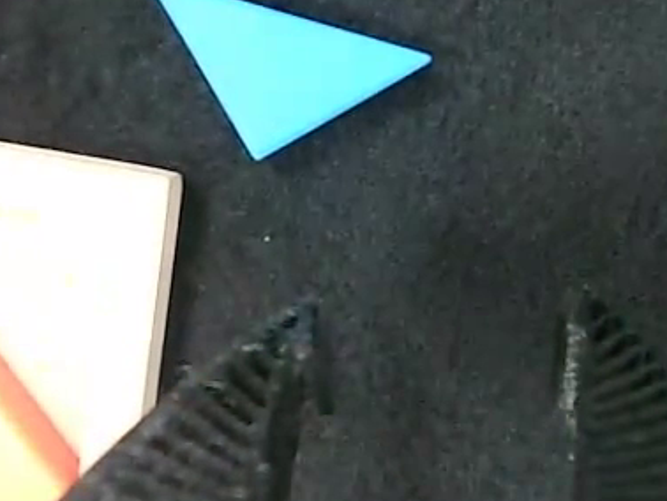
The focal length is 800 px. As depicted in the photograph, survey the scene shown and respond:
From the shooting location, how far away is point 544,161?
14.1cm

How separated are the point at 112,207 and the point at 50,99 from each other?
2.2cm

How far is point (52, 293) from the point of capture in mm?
149

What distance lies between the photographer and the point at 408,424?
5.98 inches

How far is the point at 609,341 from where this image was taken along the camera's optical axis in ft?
0.374

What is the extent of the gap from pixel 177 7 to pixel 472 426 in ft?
0.299

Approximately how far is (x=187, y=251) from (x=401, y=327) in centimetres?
4.2

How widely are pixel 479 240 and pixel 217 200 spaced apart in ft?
0.157

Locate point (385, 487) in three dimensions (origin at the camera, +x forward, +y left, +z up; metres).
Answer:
(0.154, -0.010, -0.045)

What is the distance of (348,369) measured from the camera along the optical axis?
151mm

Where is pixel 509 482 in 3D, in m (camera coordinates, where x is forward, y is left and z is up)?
(0.152, -0.033, -0.044)

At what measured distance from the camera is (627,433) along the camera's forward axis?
9.6cm

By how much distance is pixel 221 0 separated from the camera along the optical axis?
0.431 feet

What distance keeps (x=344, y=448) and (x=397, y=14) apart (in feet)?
0.265

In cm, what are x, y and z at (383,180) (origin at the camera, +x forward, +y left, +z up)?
(14.4, -0.9, 1.3)

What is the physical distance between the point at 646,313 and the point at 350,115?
0.065 meters

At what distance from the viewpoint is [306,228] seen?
5.76 inches

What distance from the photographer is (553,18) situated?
0.137 meters
